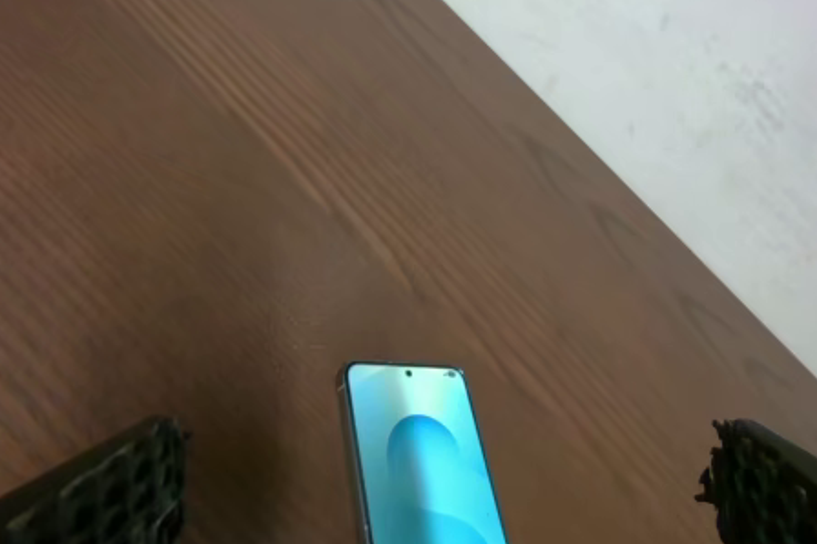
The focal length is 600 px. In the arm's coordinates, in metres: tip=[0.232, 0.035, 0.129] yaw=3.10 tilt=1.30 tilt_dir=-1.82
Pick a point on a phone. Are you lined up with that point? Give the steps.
Phone: at (425, 497)
Spot straight below the gripper: below the image
Gap right in the image ≈ 0.089 m
Gap up in the image ≈ 0.055 m
Image right, in the arm's axes = (cos(yaw), sin(yaw)) = (cos(3.10), sin(3.10)) = (-0.999, 0.042)
Image up, in the arm's axes = (-sin(yaw), cos(yaw)) = (-0.042, -0.999)
Move = gap right × image right + gap up × image up = 0.089 × (-0.999, 0.042) + 0.055 × (-0.042, -0.999) = (-0.091, -0.051) m
Goal = tip + move = (0.232, 0.035) + (-0.091, -0.051) = (0.141, -0.016) m
Length of the move = √((-0.091)² + (-0.051)²) = 0.104 m
Lined up (within 0.02 m)? 0.104 ≥ 0.02, so no
